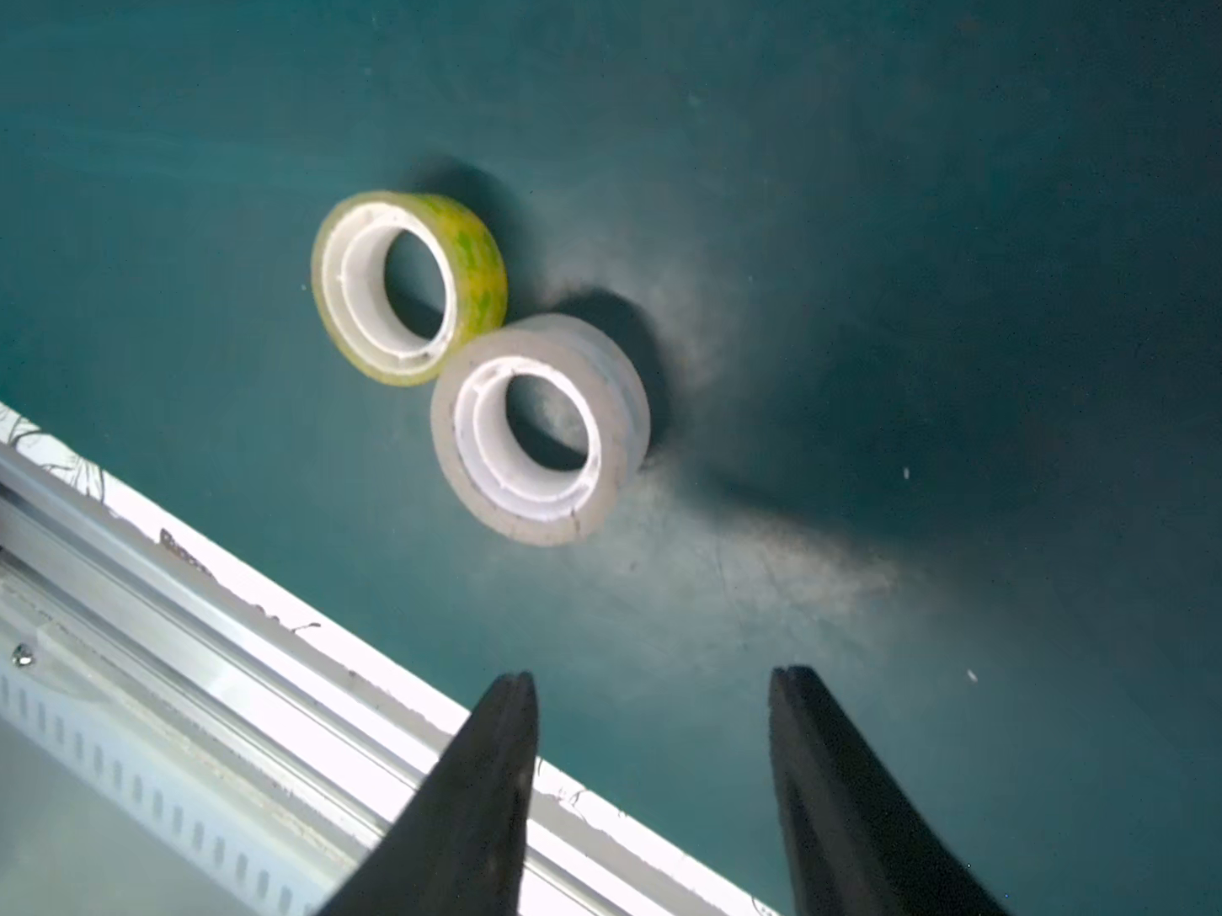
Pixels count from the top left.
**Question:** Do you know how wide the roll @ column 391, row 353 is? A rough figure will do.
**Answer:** 43 mm

